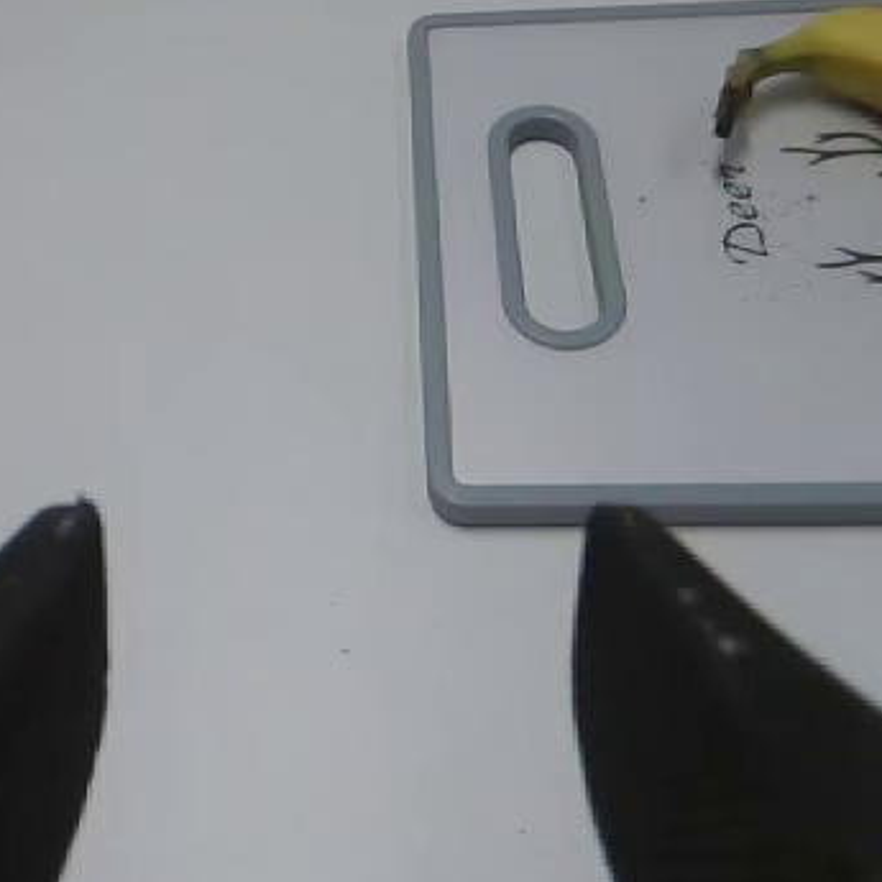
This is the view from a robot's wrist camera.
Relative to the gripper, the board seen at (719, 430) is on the right.
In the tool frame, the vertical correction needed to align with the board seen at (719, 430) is 11 centimetres down.
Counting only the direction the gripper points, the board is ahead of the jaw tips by 24 centimetres.
